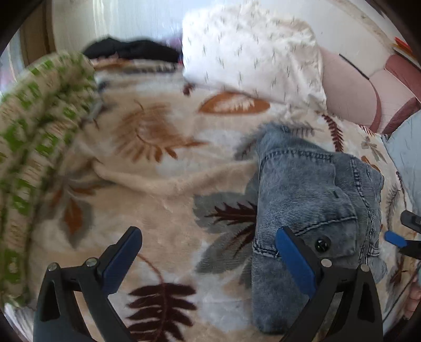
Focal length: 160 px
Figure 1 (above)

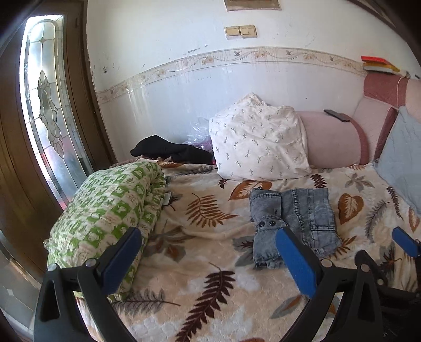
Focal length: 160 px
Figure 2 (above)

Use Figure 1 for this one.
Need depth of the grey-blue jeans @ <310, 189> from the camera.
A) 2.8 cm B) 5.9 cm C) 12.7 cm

C

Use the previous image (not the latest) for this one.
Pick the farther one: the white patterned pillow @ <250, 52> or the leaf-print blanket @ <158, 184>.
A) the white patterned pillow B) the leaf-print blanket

A

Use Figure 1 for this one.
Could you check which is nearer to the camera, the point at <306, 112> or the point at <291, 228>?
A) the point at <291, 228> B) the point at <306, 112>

A

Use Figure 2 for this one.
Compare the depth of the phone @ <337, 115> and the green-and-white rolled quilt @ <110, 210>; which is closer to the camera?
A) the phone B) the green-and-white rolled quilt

B

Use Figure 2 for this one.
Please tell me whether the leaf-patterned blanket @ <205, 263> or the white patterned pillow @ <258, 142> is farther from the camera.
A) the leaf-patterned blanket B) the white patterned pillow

B

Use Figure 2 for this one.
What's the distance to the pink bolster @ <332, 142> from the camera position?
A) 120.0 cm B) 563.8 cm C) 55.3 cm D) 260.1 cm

C

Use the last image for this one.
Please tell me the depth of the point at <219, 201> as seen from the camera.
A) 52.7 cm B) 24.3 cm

A

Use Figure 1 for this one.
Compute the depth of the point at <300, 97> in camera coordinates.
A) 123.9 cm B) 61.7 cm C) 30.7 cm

C

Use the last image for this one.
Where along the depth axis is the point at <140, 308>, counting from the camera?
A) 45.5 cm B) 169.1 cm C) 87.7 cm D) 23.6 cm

D

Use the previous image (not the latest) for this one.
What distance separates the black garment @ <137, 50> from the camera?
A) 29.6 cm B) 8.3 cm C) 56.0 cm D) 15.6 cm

A

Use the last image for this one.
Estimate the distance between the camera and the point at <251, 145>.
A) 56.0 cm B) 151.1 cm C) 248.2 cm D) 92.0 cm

A

